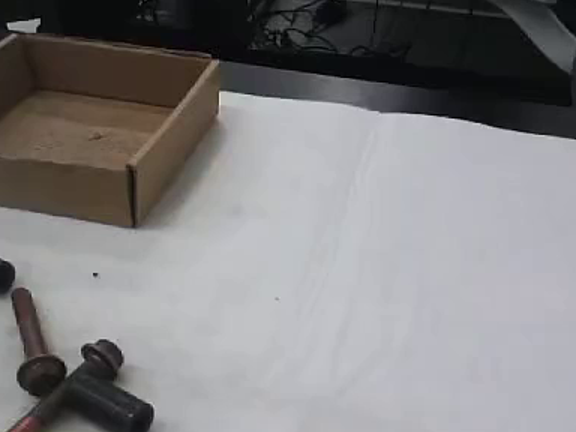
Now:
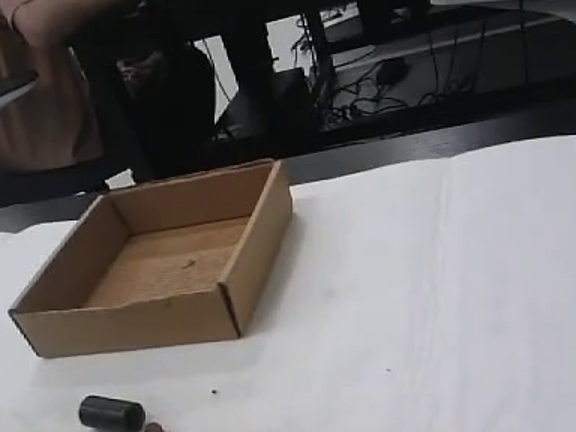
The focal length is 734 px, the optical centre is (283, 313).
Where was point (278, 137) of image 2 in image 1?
[204, 38]
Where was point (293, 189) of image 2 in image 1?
[222, 94]
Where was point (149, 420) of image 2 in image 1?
[18, 284]
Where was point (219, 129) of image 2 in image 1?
[146, 9]
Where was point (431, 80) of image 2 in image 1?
[366, 34]
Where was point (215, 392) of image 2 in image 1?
[96, 275]
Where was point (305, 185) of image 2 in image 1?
[235, 94]
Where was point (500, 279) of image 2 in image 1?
[400, 242]
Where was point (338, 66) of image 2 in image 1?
out of view
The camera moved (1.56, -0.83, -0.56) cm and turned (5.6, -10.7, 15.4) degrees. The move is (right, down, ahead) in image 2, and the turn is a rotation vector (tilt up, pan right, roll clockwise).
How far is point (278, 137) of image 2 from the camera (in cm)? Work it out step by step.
In image 1: (204, 38)
Lens distortion: small
With the camera's turn undone = (204, 38) rotated by (-5.6, 10.7, -15.4) degrees = (282, 130)
Shift in y = 130 − 137 = -7 px, too small to triangulate
Depth ≈ 190.6 cm
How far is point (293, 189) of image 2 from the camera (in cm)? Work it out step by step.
In image 1: (222, 94)
Lens distortion: small
With the camera's turn undone = (222, 94) rotated by (-5.6, 10.7, -15.4) degrees = (313, 175)
Shift in x = 313 − 293 = 20 px
Pixels from centre = 313 − 283 = 30 px
Depth = (focal length × move right − pixels from centre × move ahead) ÷ shift = (734 × 1.56 − 30 × (-0.56)) ÷ 20 = (1145.04 − (-16.8)) ÷ 20 = 1161.84 ÷ 20 = 58.1 cm
